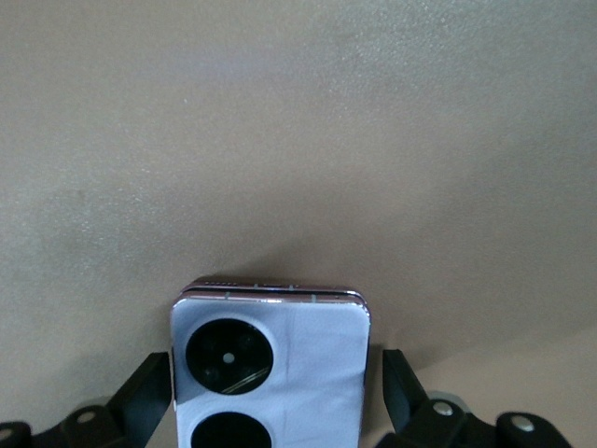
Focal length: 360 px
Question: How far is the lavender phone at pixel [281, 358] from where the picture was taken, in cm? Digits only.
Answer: 13.0

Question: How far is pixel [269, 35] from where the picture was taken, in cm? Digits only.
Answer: 12.1

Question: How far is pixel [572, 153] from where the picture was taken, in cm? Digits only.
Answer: 13.1

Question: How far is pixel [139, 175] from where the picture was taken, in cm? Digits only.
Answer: 13.2

